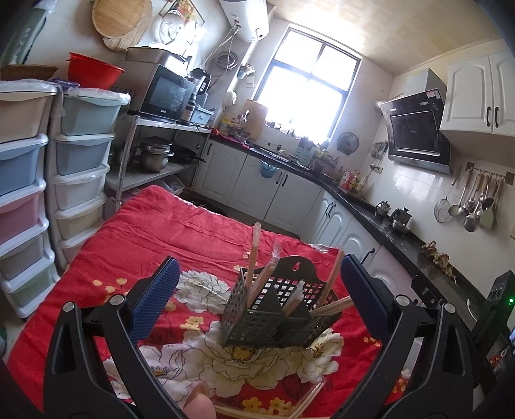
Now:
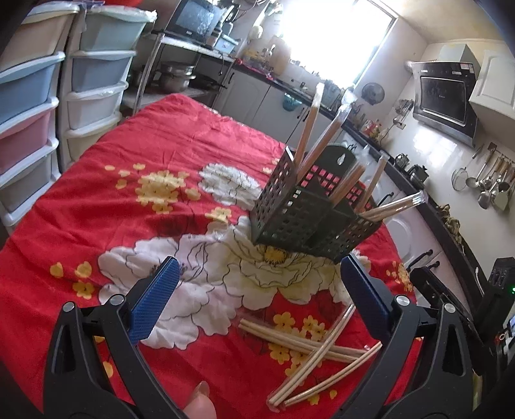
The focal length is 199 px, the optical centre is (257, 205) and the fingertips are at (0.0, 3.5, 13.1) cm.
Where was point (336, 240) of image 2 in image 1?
[299, 333]
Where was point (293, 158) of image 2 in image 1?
[245, 283]
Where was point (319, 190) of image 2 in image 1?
[274, 302]
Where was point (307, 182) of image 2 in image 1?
[263, 296]
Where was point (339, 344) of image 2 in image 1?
[307, 415]
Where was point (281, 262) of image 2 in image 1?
[248, 359]
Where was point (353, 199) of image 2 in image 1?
[313, 297]
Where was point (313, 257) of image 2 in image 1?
[279, 349]
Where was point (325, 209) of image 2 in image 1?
[279, 318]
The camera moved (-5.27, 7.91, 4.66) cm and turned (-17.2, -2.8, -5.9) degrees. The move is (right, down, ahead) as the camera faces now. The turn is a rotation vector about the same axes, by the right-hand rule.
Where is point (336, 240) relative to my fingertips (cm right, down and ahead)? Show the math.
Same point in image 1: (299, 333)
Lens distortion: significant, but it mostly cancels in the depth
Corrected for the turn = (299, 333) rotated by (17.2, 2.8, 5.9) degrees = (294, 265)
Shift in x = 294 − 336 = -42 px
Pixels from centre = 294 − 257 = 37 px
Depth = (focal length × move right − pixels from centre × move ahead) ÷ shift = (199 × (-5.27) − 37 × 4.66) ÷ (-42) = (-1048.73 − 172.42) ÷ (-42) = -1221.15 ÷ (-42) = 29.1 cm
Right of the camera ≈ 12.4 cm
Down from the camera ≈ 5.4 cm
From the fingertips = (right, down, depth) − fingertips = (12.4, 5.4, 29.1) − (0.0, 3.5, 13.1) = (12.4, 1.9, 16.0) cm
Between the fingers? no
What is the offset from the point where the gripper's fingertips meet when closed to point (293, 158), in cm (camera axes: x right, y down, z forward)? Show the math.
Same point in image 1: (245, 283)
Lens distortion: too large to triangulate
Estimated depth ≈ 22.8 cm
Right of the camera ≈ 4.3 cm
Down from the camera ≈ -5.6 cm
From the fingertips = (right, down, depth) − fingertips = (4.3, -5.6, 22.8) − (0.0, 3.5, 13.1) = (4.3, -9.1, 9.7) cm
Between the fingers? no
